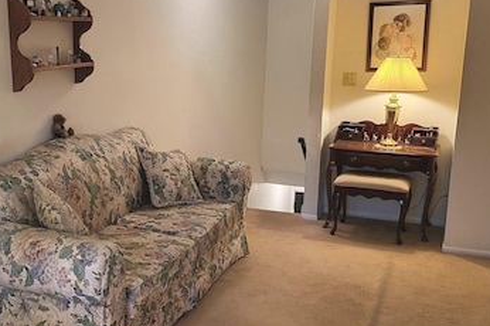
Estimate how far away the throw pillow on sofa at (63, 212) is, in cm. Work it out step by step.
Endpoints: (32, 185), (88, 233)
Real span ≈ 34.6 cm
Span in the image = √((88 - 32)² + (233 - 185)²) = 74 px
Focal length ≈ 620 px
Depth = focal length · real span / span in the image = 620 · 34.6 / 74 = 289.9 cm
